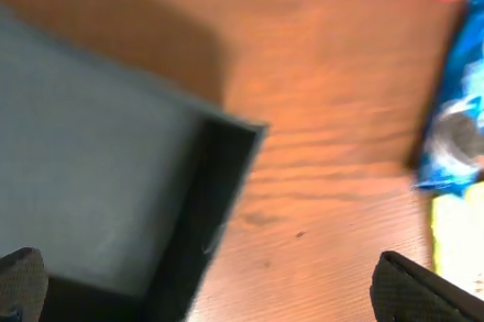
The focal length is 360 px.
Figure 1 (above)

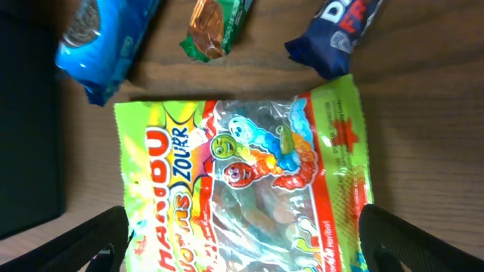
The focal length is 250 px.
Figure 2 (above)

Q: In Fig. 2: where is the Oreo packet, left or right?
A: left
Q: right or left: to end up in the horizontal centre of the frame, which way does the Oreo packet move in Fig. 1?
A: left
